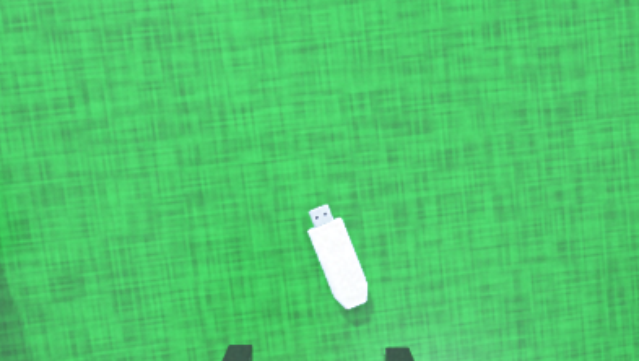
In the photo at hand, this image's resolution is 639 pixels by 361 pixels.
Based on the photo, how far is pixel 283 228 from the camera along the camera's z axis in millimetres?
252

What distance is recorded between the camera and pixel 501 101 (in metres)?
0.262

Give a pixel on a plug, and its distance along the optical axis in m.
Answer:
[337,257], 0.246 m

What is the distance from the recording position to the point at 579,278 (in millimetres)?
264

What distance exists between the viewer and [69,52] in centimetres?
24.6

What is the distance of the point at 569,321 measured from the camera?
26.3cm

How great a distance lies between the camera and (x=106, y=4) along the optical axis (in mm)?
248
